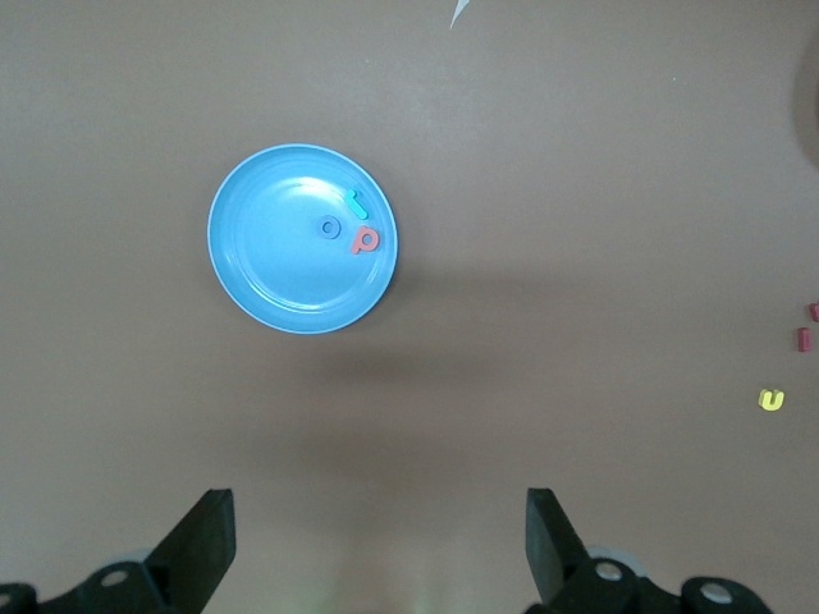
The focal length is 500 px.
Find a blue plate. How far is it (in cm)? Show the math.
Location: (275, 261)
Edges: (233, 169), (371, 307)
Size in the image = sqrt((371 - 233)**2 + (307 - 169)**2) = 195 px
True size ~ 19.9 cm
Distance from the camera = focal length * true size / size in the image = 500 * 19.9 / 195 = 51.0 cm
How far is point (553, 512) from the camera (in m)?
0.132
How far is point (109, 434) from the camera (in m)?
0.601
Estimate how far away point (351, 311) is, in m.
0.541
